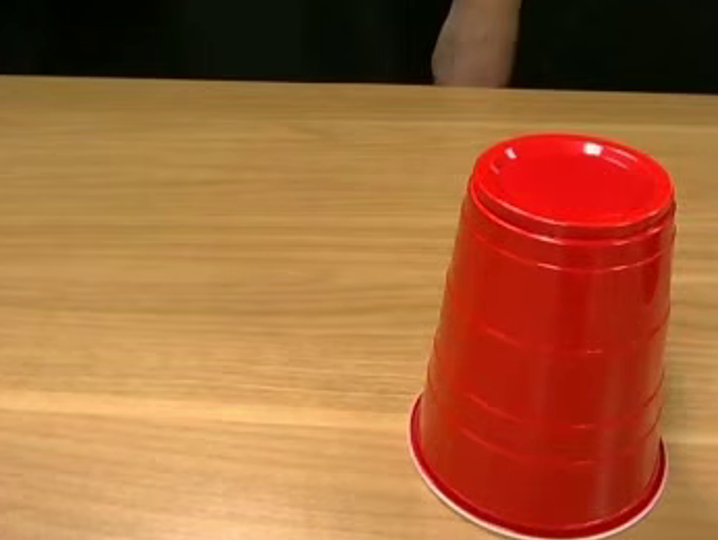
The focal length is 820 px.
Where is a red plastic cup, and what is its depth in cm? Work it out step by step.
Location: (542, 406)
Opposite edges: (535, 538), (549, 136)
Apparent size = √((549 − 535)² + (538 − 136)²) = 402 px
Actual size ≈ 13.4 cm
Depth = focal length × actual size / apparent size = 820 × 13.4 / 402 = 27.3 cm
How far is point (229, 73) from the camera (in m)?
0.670
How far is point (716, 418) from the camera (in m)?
0.318
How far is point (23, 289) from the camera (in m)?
0.395
